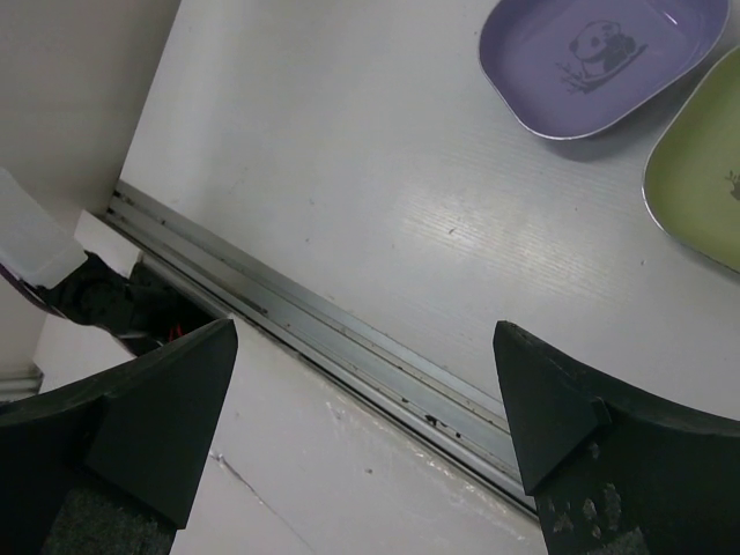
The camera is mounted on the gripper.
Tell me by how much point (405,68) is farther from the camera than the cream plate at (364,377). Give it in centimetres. I don't see the cream plate anywhere in the frame.
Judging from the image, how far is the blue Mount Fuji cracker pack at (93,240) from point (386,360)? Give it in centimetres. I'd need a view that shows the blue Mount Fuji cracker pack, and this one doesn't.
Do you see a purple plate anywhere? yep
